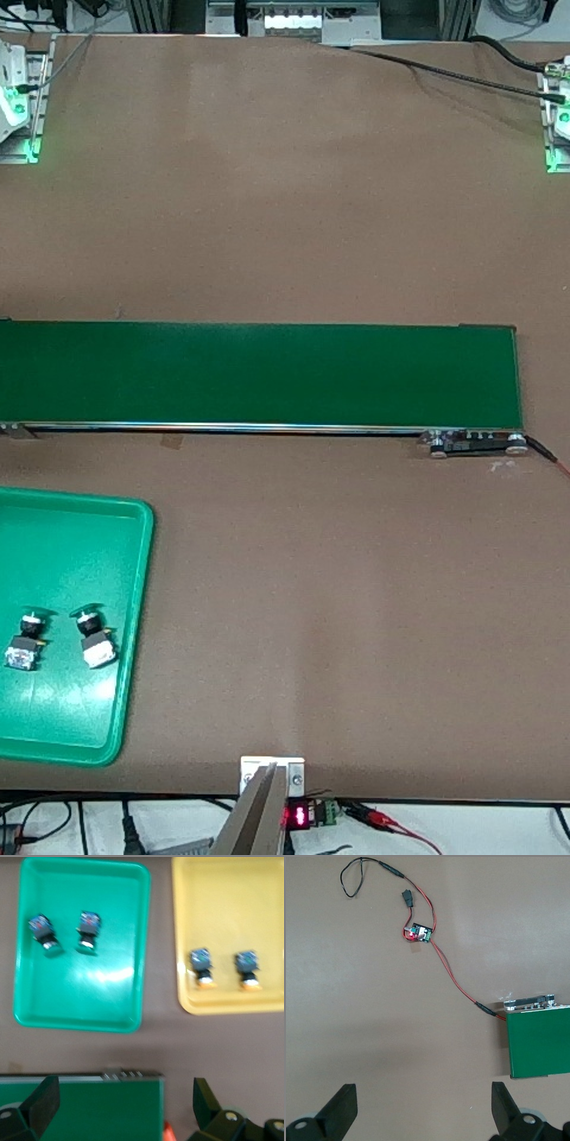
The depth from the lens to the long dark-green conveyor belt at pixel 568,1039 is 48.6cm.
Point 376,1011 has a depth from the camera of 58.5cm.
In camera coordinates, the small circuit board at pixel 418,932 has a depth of 55.2cm.
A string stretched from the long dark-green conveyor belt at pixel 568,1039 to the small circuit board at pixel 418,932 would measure 42.0cm.
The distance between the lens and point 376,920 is 56.5cm.
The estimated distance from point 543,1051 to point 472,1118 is 26.0cm.
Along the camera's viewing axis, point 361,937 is 57.1cm out.
